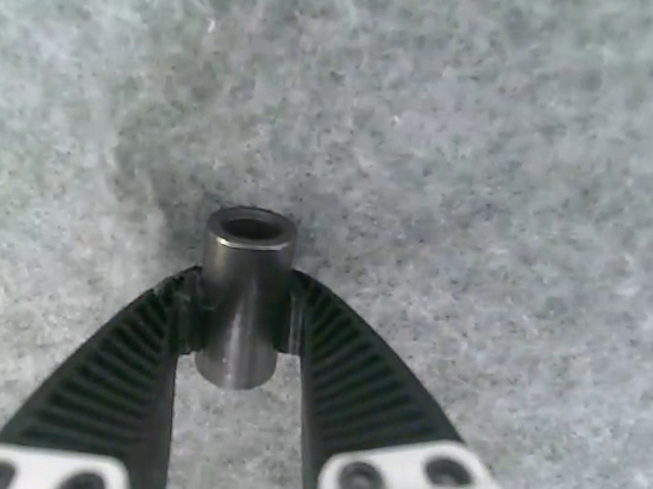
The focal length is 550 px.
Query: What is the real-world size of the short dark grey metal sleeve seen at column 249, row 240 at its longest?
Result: Roughly 4.0 cm
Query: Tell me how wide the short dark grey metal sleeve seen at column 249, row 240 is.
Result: Roughly 1.7 cm
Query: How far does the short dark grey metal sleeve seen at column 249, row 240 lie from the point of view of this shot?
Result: Roughly 10.9 cm
